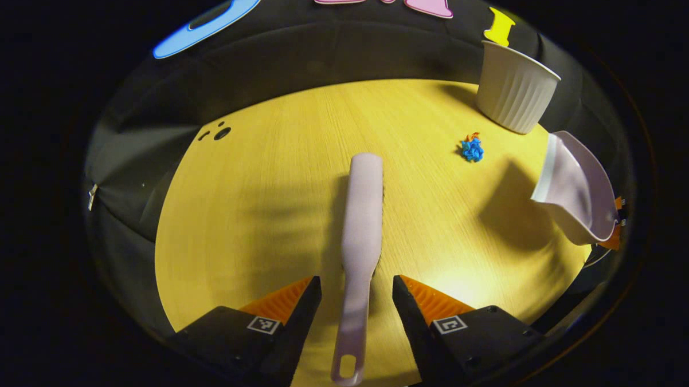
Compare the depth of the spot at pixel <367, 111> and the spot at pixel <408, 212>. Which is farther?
The spot at pixel <367, 111>
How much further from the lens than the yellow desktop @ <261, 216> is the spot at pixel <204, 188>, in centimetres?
4.3cm
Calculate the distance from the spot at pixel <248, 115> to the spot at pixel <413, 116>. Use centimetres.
38.1cm
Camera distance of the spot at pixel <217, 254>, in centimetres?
19.3cm
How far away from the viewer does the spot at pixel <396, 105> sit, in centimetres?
32.9cm
